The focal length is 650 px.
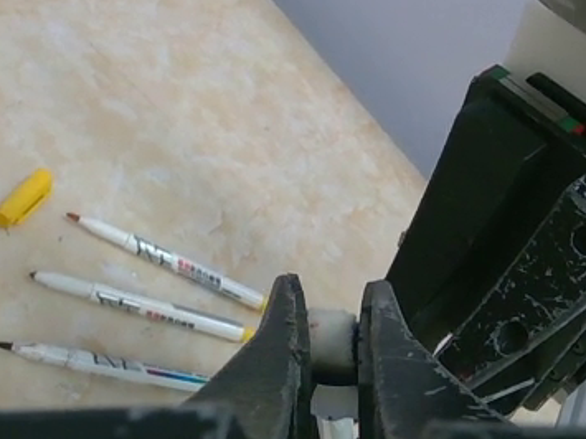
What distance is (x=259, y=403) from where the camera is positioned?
8.0 centimetres

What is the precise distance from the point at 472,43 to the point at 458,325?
1.778 ft

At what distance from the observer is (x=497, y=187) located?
0.157 metres

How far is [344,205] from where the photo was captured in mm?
552

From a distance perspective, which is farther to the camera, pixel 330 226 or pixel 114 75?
pixel 330 226

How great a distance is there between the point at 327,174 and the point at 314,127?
2.20 inches

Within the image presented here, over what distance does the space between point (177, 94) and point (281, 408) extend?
1.473 feet

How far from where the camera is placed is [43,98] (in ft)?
1.369

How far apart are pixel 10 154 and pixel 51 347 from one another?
4.88 inches

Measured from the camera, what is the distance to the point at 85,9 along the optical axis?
0.495m

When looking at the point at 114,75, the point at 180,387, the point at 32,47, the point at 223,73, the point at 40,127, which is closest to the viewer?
the point at 180,387

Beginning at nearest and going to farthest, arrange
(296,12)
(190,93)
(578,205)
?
1. (578,205)
2. (190,93)
3. (296,12)

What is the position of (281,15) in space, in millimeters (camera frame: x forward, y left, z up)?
(689, 12, 218)

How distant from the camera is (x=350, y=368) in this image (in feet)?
0.315

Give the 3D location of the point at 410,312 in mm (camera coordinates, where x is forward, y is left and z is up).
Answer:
(178, -33, -26)

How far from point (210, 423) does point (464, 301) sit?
15.1 cm

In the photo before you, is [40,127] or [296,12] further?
[296,12]

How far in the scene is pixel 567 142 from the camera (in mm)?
151

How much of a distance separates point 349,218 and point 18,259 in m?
0.279

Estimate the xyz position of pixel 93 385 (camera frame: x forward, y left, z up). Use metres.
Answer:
(0.327, 0.098, -0.082)

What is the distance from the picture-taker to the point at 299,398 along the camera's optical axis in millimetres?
83

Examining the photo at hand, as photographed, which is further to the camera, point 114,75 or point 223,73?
point 223,73

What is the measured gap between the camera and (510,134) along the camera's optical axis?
0.155 meters
